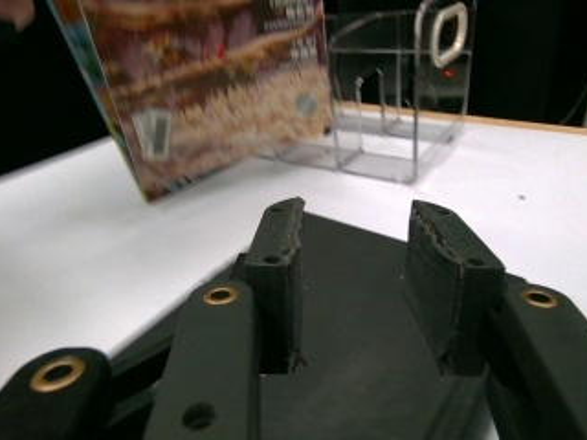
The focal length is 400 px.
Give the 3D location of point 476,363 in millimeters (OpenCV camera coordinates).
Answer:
(36, 28, 76)

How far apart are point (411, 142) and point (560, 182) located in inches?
6.12

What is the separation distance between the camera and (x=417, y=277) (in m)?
0.09

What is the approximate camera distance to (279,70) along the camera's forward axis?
373 mm

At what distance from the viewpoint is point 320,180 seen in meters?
0.38

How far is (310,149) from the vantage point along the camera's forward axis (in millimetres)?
445

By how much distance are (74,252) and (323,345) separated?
0.26 metres

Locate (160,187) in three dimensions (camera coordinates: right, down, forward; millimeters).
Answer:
(-128, -31, 397)

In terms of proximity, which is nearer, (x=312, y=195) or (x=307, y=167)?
(x=312, y=195)

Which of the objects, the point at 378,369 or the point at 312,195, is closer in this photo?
the point at 378,369

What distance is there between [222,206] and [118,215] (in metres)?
0.10

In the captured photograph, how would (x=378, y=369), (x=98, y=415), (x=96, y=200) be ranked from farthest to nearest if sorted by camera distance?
(x=96, y=200)
(x=378, y=369)
(x=98, y=415)

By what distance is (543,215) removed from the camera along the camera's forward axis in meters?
0.28

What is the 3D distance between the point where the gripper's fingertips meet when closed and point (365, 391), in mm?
71

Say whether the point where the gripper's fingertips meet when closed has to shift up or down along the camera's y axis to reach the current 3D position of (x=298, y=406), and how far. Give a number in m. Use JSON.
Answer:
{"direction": "down", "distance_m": 0.063}

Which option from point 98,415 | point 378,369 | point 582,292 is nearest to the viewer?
point 98,415

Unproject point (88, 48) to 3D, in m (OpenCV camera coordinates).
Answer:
(-0.163, -0.138, 0.331)

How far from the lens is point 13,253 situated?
1.173ft

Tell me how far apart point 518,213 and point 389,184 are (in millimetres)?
111

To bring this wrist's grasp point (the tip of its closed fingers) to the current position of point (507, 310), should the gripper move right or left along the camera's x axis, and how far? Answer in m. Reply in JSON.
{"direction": "right", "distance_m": 0.020}

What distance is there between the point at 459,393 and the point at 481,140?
0.34 metres

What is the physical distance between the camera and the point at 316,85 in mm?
399

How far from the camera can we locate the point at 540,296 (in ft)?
0.22

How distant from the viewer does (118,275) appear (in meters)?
0.31

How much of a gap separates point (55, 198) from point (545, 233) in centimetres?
46.1

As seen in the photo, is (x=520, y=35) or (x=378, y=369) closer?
(x=378, y=369)

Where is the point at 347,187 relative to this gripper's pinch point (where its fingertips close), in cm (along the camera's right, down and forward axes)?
(3.3, -3.6, 25.3)
